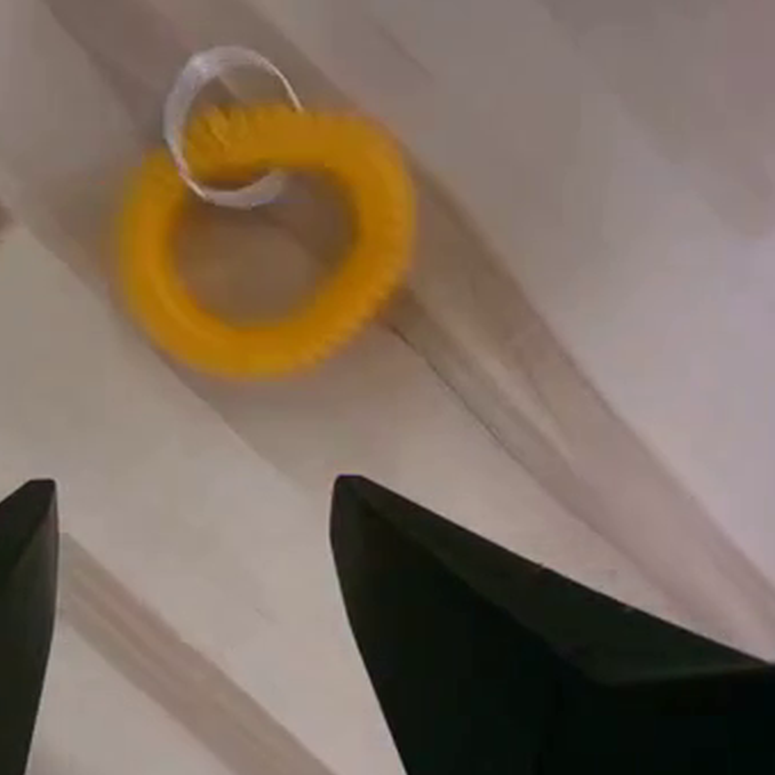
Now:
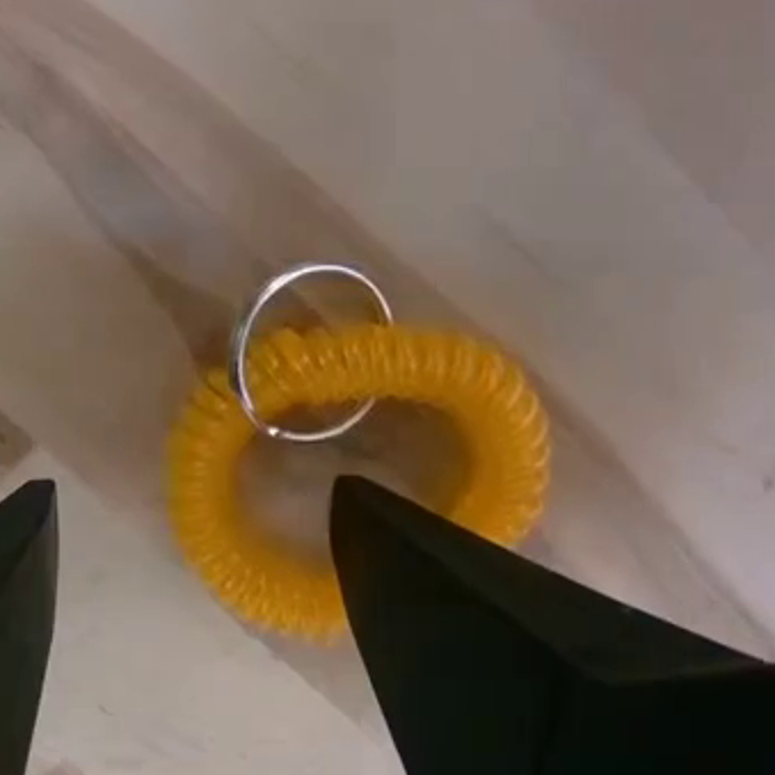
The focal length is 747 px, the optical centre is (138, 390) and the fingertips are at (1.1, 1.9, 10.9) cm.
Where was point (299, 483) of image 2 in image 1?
[224, 252]
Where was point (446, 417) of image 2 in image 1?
[338, 186]
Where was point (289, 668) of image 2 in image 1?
[221, 420]
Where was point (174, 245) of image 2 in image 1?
[123, 39]
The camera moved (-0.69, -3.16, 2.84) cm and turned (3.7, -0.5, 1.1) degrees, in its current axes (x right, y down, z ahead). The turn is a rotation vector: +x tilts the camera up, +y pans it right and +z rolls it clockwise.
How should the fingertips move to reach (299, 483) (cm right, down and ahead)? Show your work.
Match in image 1: (224, 252)
Lens distortion: small
With the camera's turn undone = (224, 252) rotated by (-3.7, 0.5, -1.1) degrees = (228, 300)
Parallax in y = 300 − 483 = -183 px
Pixels from centre = 300 − 390 = -90 px
Depth = (focal length × move down − pixels from centre × move ahead) / parallax = (747 × (-3.16) − (-90) × 2.84) / (-183) = (-2360.52 − (-255.6)) / (-183) = -2104.92 / (-183) = 11.5 cm
Right of the camera = (x − centre x) × depth / focal length = (299 − 138) × 11.5 / 747 = 2.5 cm
Down from the camera = (y − centre y) × depth / focal length = (483 − 390) × 11.5 / 747 = 1.4 cm
From the fingertips = (right, down, depth) − fingertips = (2.5, 1.4, 11.5) − (1.1, 1.9, 10.9) = (1.4, -0.5, 0.6) cm
Is that point where the fingertips would close? maybe
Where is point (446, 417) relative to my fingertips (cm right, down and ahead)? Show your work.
Match in image 1: (338, 186)
Lens distortion: small
With the camera's turn undone = (338, 186) rotated by (-3.7, 0.5, -1.1) degrees = (338, 233)
Parallax in y = 233 − 417 = -184 px
Pixels from centre = 233 − 390 = -157 px
Depth = (focal length × move down − pixels from centre × move ahead) / parallax = (747 × (-3.16) − (-157) × 2.84) / (-184) = (-2360.52 − (-445.88)) / (-184) = -1914.64 / (-184) = 10.4 cm
Right of the camera = (x − centre x) × depth / focal length = (446 − 138) × 10.4 / 747 = 4.3 cm
Down from the camera = (y − centre y) × depth / focal length = (417 − 390) × 10.4 / 747 = 0.4 cm
From the fingertips = (right, down, depth) − fingertips = (4.3, 0.4, 10.4) − (1.1, 1.9, 10.9) = (3.2, -1.5, -0.5) cm
Is that point where the fingertips would close? maybe
